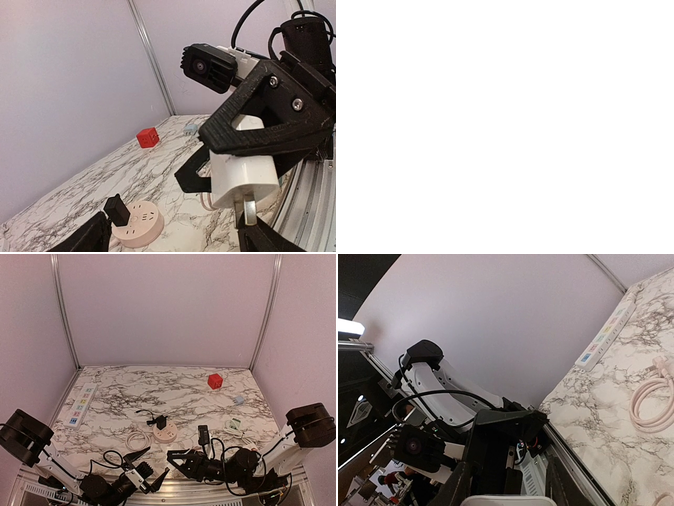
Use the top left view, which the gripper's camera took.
Seen from the camera, the surface at column 235, row 57 lies further off than the white plug at column 244, row 179 by about 3.0 inches.
The surface at column 297, row 32 has a depth from the camera of 5.2 inches.
The distance between the camera and the surface at column 70, row 179 comes out to 25.6 inches.
In camera coordinates, the surface at column 178, row 55 has a depth of 32.2 inches.
In this image, the depth of the surface at column 145, row 15 is roughly 32.6 inches.
